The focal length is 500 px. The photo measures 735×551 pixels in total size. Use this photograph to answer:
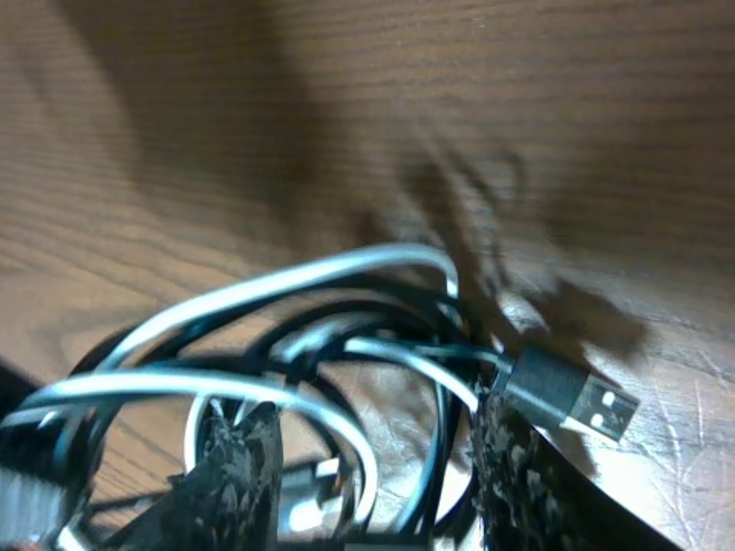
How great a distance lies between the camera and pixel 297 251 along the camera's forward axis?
17.6 cm

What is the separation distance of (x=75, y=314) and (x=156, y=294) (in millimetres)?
64

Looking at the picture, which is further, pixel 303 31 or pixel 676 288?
pixel 303 31

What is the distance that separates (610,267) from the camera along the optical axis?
0.424 feet

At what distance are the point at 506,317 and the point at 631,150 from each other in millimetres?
55

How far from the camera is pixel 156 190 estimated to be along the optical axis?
0.674ft

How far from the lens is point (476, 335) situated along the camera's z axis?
5.87 inches

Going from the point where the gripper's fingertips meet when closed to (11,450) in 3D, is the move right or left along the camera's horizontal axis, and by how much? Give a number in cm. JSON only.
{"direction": "left", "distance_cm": 6.8}

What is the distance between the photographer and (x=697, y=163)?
0.384 ft

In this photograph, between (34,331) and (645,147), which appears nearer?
(645,147)

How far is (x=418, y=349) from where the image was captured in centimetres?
14.8

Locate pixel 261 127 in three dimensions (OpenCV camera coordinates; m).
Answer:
(-0.038, -0.053, 0.176)

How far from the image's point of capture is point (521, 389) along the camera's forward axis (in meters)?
0.140

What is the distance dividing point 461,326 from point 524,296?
2.1 centimetres

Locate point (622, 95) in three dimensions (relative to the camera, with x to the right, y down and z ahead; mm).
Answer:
(63, -45, 122)

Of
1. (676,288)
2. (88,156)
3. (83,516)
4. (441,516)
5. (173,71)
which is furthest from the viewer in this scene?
(88,156)

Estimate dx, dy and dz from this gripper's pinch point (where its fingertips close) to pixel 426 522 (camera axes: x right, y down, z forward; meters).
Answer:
(0.019, 0.042, 0.058)

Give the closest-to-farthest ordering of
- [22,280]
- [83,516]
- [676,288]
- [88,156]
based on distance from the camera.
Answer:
1. [83,516]
2. [676,288]
3. [88,156]
4. [22,280]

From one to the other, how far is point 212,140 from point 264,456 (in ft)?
0.444

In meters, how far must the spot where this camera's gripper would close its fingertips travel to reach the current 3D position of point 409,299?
0.068

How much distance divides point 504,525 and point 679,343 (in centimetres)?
7.3

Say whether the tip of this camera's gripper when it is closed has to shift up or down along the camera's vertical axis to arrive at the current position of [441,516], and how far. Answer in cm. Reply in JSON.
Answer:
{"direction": "down", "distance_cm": 4.4}

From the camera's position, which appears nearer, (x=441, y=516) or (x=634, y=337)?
(x=634, y=337)

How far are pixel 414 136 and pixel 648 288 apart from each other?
3.02 inches

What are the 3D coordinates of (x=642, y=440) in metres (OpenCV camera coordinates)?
(0.073, 0.044, 0.131)

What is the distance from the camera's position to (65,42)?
8.68 inches

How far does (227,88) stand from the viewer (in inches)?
7.11
